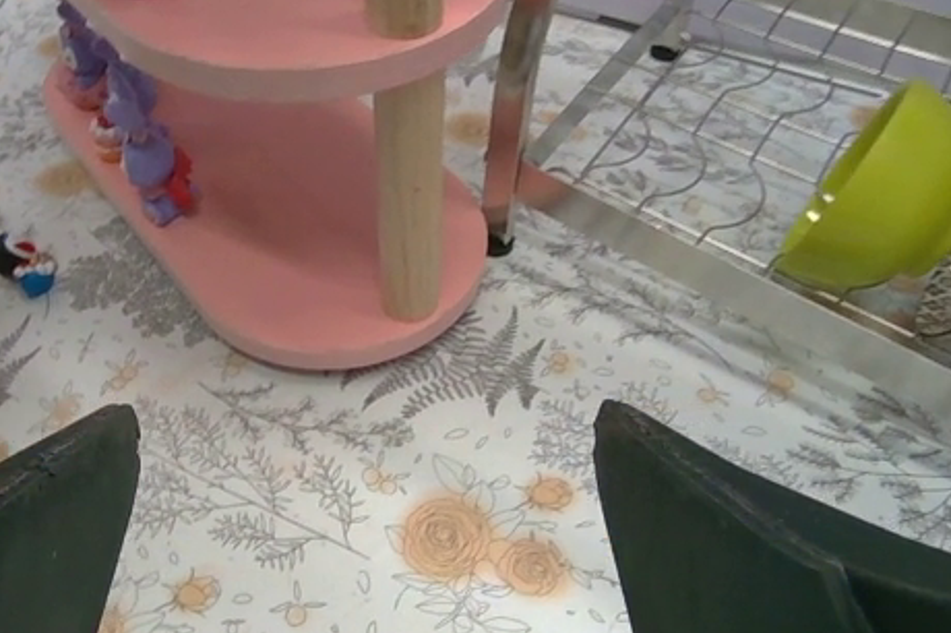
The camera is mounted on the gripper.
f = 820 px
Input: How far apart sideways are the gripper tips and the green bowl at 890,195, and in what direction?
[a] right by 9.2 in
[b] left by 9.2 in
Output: [a]
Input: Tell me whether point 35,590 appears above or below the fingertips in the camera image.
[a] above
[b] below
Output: [b]
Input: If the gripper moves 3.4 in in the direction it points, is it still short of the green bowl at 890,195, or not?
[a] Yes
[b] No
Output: [a]
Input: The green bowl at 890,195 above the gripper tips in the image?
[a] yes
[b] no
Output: [a]
